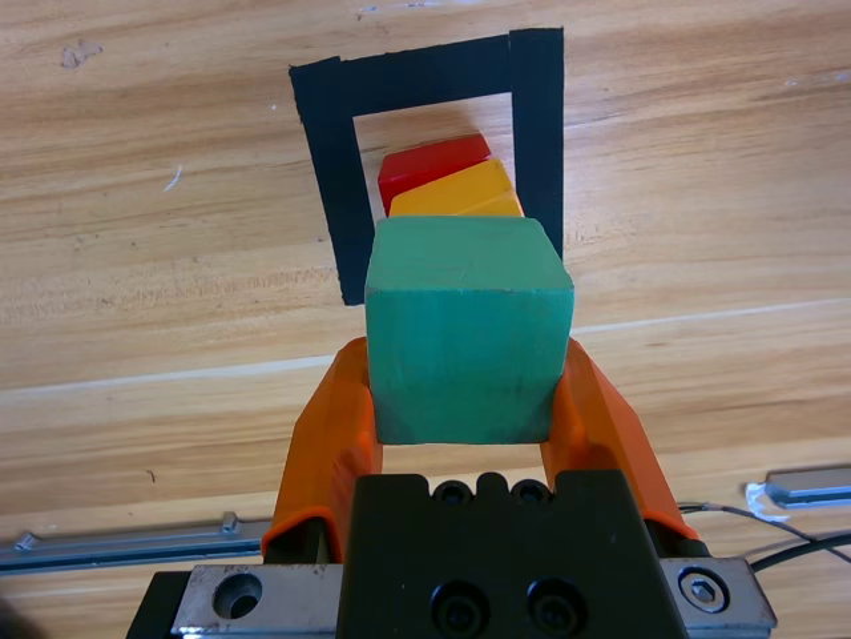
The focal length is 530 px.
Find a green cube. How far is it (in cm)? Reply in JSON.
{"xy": [468, 326], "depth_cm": 10.1}
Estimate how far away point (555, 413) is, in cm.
11.1
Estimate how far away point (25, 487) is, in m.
0.312
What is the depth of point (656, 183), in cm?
21.8
